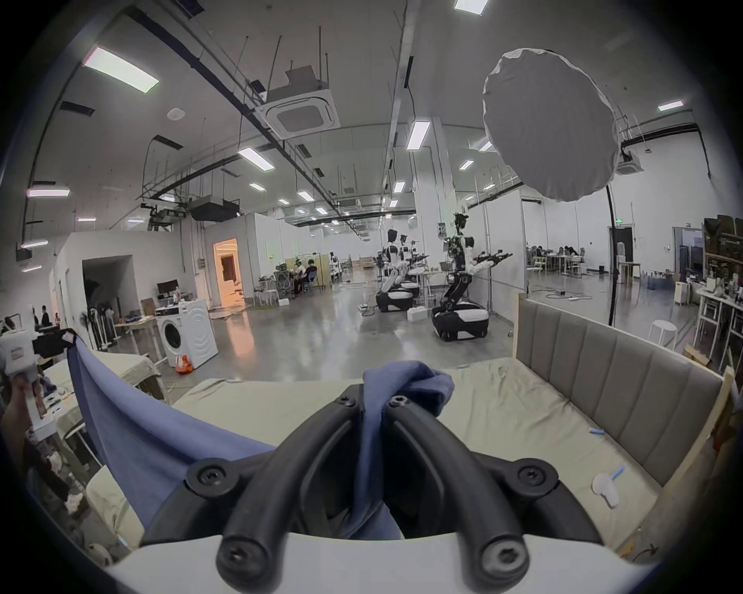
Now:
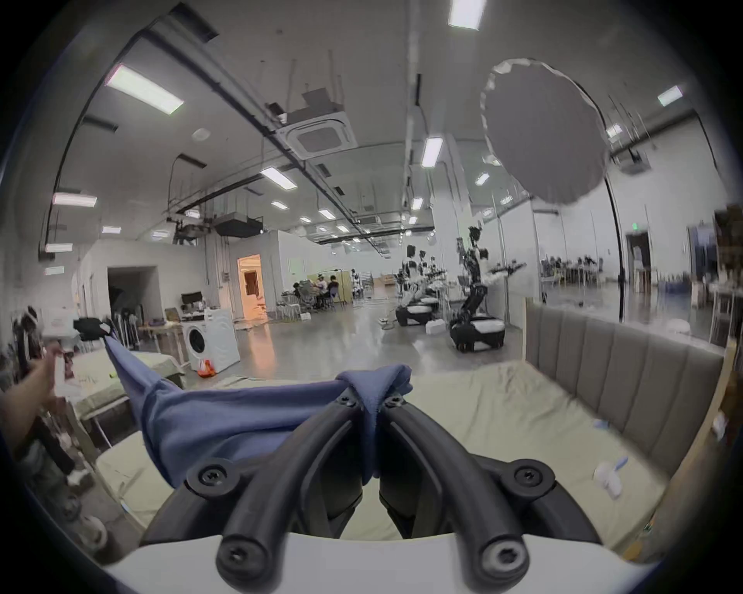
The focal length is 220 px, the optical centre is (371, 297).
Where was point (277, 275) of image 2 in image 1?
[254, 259]
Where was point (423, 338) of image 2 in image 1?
[405, 326]
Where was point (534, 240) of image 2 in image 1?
[522, 230]
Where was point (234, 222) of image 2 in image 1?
[210, 206]
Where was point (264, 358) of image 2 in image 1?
[243, 347]
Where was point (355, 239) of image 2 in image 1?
[334, 221]
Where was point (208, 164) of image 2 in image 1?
[184, 145]
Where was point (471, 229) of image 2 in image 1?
[457, 215]
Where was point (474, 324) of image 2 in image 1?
[457, 312]
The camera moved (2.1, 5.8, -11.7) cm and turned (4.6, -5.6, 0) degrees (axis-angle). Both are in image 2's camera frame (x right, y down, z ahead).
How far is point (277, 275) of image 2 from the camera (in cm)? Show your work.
In image 1: (254, 259)
Lens distortion: too large to triangulate
Depth ≈ 749.4 cm
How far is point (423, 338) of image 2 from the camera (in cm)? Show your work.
In image 1: (405, 326)
Lens distortion: small
With the camera's turn undone = (405, 326) rotated by (-4.6, 5.6, 0) degrees = (428, 345)
Shift in y = 345 − 338 = 7 px, too small to triangulate
Depth ≈ 341.1 cm
